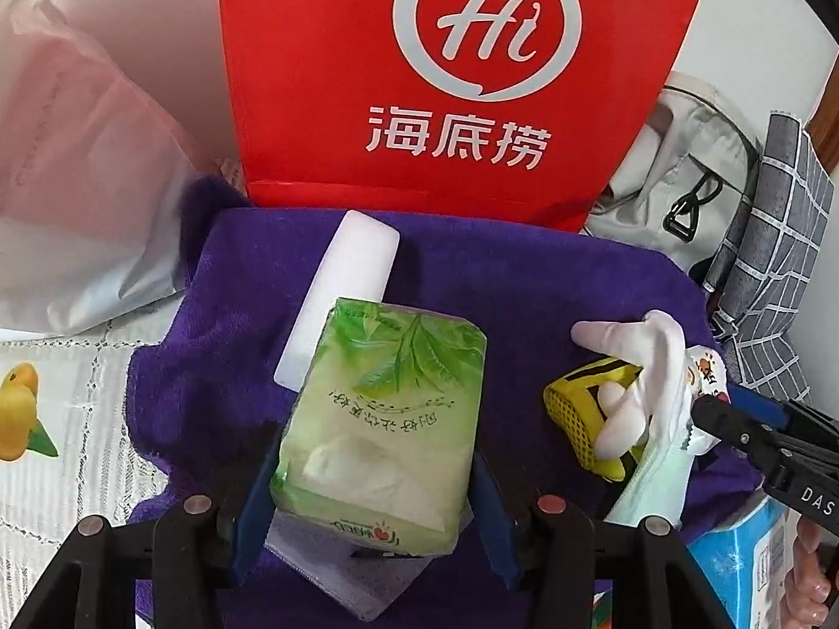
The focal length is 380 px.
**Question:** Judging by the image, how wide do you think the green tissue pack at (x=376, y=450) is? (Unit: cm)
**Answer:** It's about 5.2 cm across.

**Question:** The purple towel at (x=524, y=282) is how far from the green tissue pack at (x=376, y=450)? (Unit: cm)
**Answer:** Around 17.5 cm, point to point.

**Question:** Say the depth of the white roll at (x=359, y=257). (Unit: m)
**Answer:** Looks like 0.164 m.

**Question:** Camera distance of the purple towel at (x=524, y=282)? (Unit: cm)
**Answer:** Looks like 22.9 cm.

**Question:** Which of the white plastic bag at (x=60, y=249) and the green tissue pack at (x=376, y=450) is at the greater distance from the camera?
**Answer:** The more distant is the white plastic bag.

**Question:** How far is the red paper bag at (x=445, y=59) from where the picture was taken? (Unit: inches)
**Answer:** Looks like 5.1 in.

